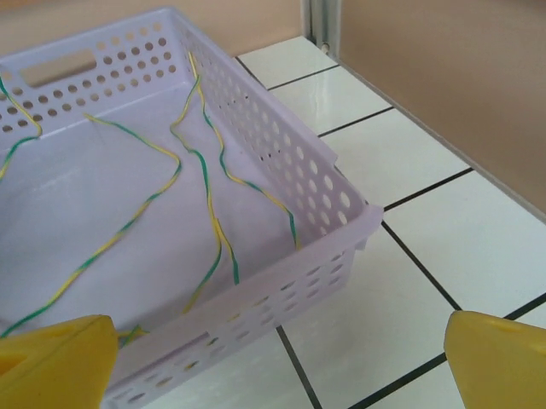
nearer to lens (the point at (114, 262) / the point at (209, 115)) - The point at (114, 262).
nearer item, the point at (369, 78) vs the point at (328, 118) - The point at (328, 118).
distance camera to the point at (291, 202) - 24 cm.
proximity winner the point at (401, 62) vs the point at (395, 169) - The point at (395, 169).
